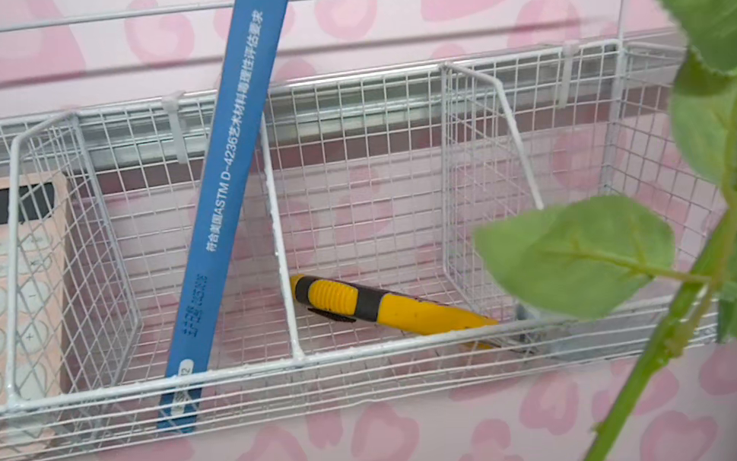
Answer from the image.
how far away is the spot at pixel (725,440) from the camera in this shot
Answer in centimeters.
43.6 centimeters
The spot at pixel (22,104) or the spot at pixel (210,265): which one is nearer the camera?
The spot at pixel (210,265)
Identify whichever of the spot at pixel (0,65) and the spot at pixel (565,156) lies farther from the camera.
The spot at pixel (565,156)
